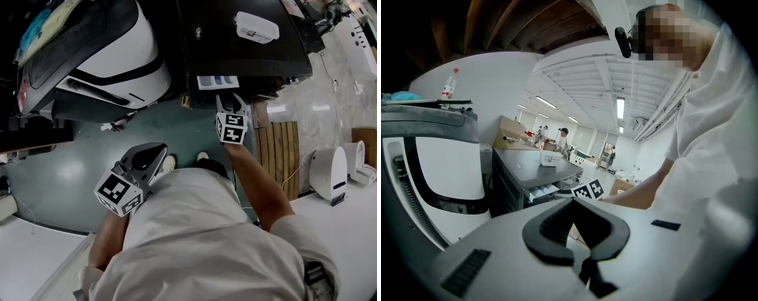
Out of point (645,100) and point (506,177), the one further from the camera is point (645,100).
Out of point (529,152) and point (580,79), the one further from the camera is point (580,79).
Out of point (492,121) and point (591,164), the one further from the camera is point (591,164).
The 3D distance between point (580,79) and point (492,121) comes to 2.21 meters.
